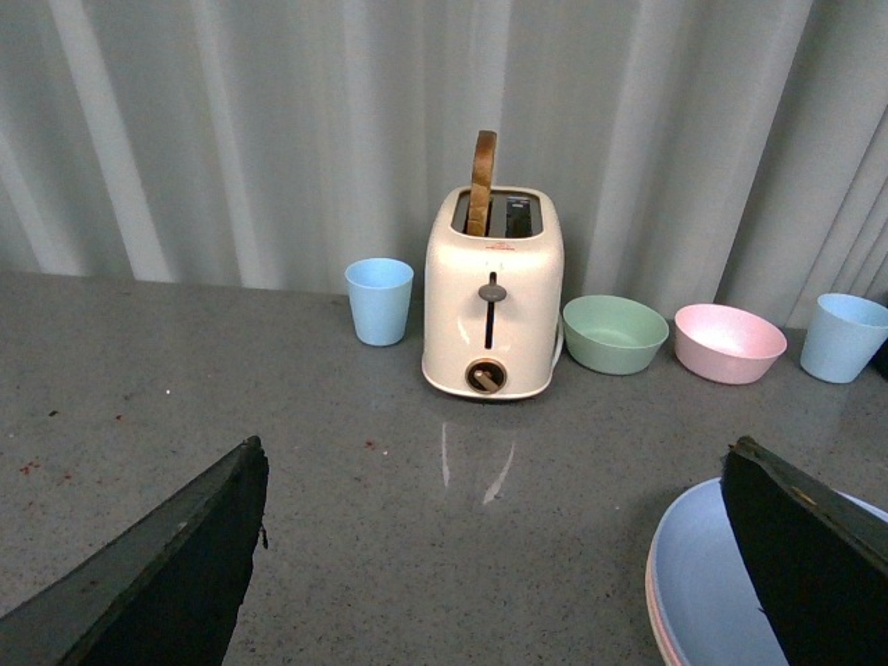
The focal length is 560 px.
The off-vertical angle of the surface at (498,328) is 3 degrees.
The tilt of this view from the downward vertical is 60 degrees.
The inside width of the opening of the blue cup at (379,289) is 7.3 cm.
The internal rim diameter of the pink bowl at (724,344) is 11.0 cm.
